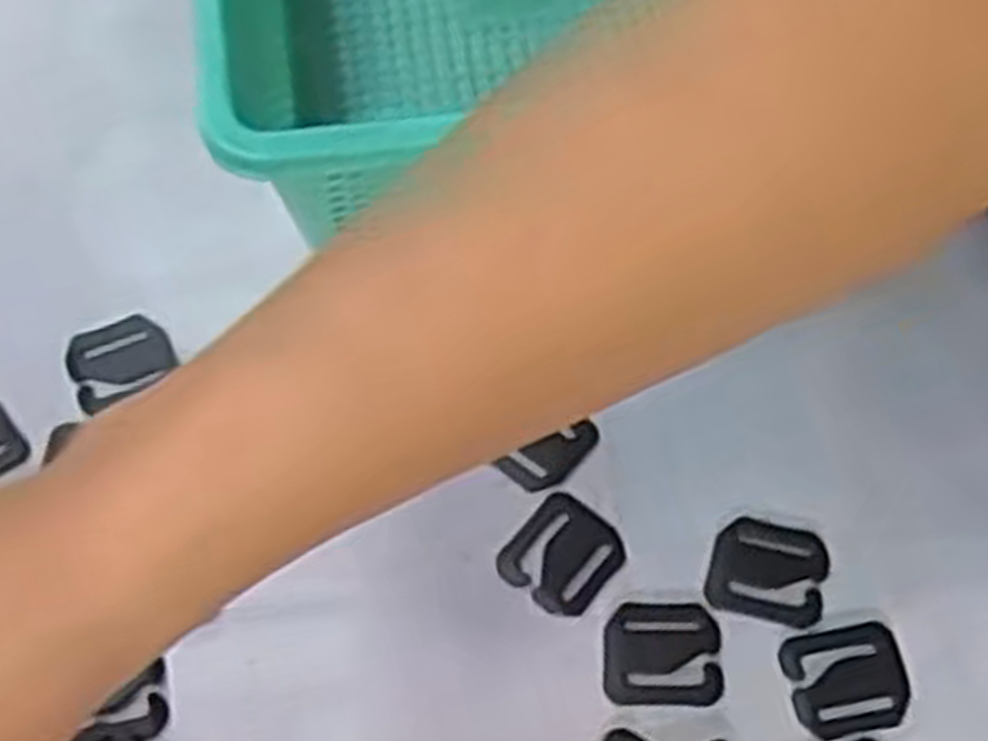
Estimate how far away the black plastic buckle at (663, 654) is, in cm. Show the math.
Opposite edges: (602, 650), (720, 650)
Physical size ~ 3.9 cm
Size in the image = 720 - 602 = 118 px
Focal length ~ 1290 px
Distance = focal length * physical size / size in the image = 1290 * 3.9 / 118 = 42.6 cm
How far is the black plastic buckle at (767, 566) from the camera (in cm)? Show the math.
Opposite edges: (711, 554), (827, 577)
Physical size ~ 4.1 cm
Size in the image = sqrt((827 - 711)**2 + (577 - 554)**2) = 118 px
Distance = focal length * physical size / size in the image = 1290 * 4.1 / 118 = 44.8 cm
